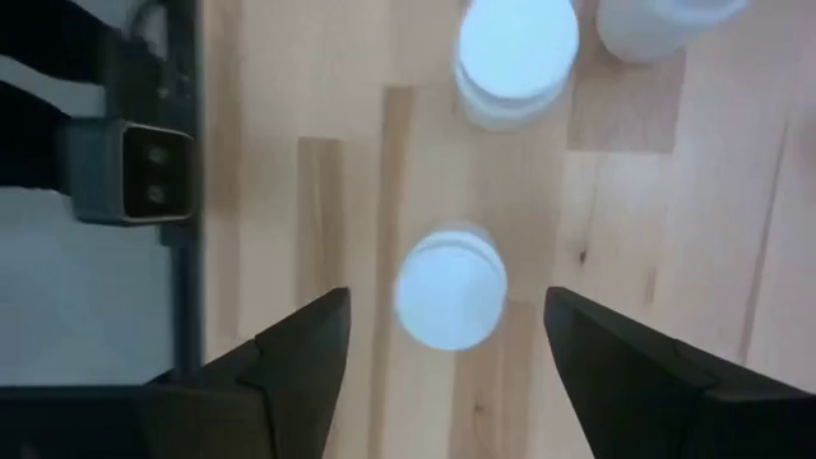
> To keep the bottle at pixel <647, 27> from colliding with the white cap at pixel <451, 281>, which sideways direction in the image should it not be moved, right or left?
left
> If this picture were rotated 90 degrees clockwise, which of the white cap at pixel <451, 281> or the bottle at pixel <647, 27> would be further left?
the white cap
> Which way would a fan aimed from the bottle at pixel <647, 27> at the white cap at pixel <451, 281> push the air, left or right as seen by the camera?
left
